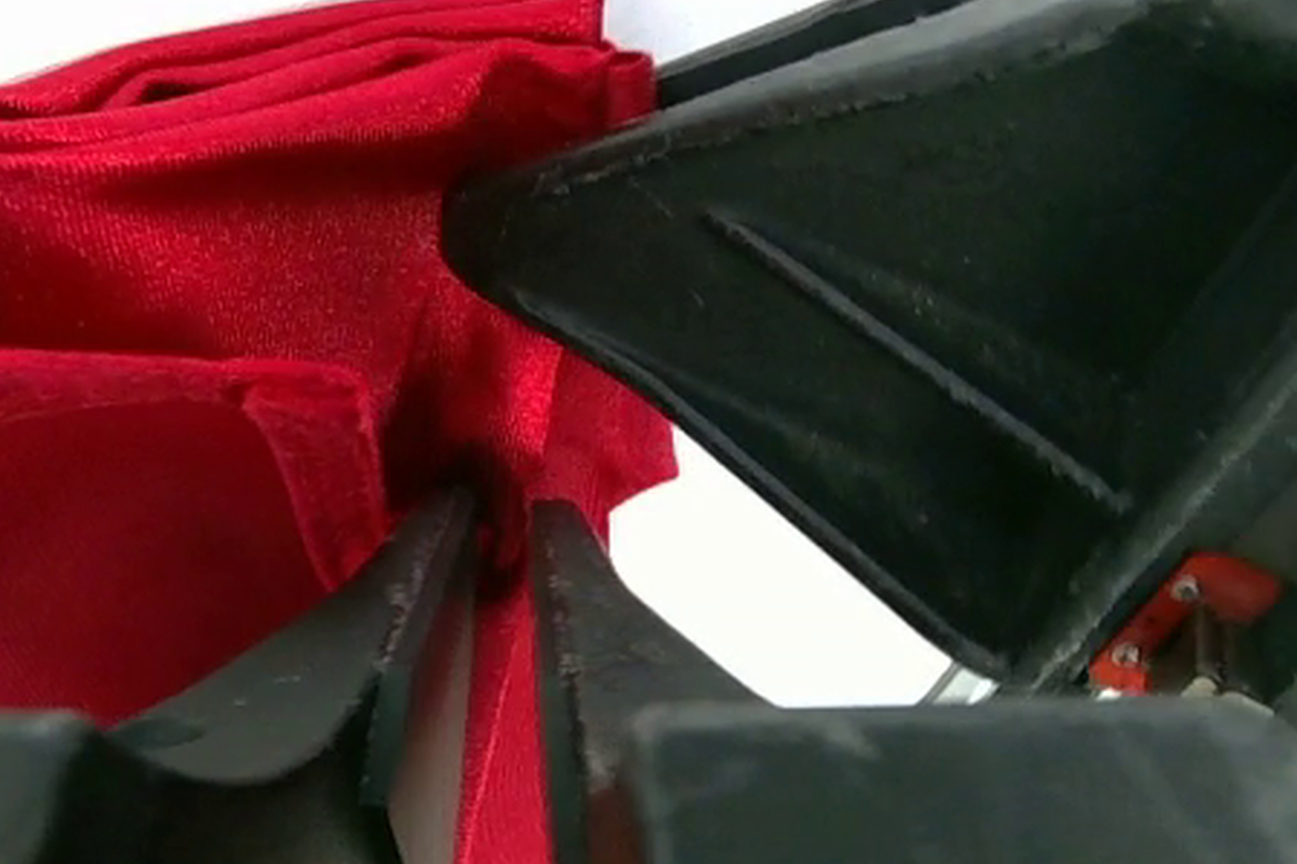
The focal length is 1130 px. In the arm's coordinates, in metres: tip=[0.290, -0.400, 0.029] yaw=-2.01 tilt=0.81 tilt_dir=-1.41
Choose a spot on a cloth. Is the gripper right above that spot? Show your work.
Cloth: pixel (134, 385)
Going straight down, the gripper lands at: (481, 500)
Offset right in the picture ~ -0.043 m
Offset up in the picture ~ 0.033 m
Picture right, in the arm's axes = (cos(yaw), sin(yaw)) = (cos(-2.01), sin(-2.01)) = (-0.425, -0.905)
Picture up, in the arm's axes = (-sin(yaw), cos(yaw)) = (0.905, -0.425)
Move = offset right * picture right + offset up * picture up = -0.043 * (-0.425, -0.905) + 0.033 * (0.905, -0.425) = (0.048, 0.025) m
New position = tip + move = (0.290, -0.400) + (0.048, 0.025) = (0.338, -0.375) m
Length of the move = sqrt(0.048**2 + 0.025**2) = 0.054 m
Lined up (within 0.02 m)? 0.054 >= 0.02, so no
